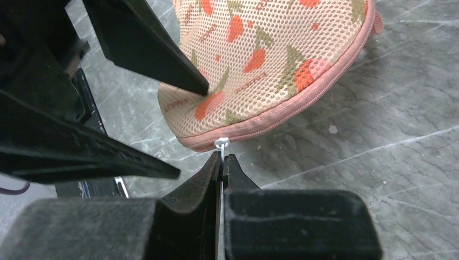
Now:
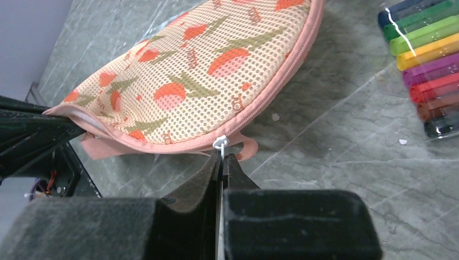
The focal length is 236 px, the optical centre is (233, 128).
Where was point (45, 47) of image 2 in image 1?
out of view
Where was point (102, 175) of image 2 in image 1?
[115, 123]
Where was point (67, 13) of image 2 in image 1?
out of view
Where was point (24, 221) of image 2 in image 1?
on the gripper
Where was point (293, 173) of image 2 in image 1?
hidden
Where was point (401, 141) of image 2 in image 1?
out of view
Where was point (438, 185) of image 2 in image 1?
out of view
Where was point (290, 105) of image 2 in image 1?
[353, 123]
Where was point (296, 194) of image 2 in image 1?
on the gripper
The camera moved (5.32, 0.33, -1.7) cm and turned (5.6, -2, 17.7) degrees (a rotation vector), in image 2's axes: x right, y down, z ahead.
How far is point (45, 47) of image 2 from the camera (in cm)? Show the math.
Same point in image 1: out of view, so can't triangulate
Depth ≈ 57.4 cm
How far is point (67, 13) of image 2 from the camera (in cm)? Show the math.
Same point in image 1: out of view, so can't triangulate
Depth ≈ 57.0 cm
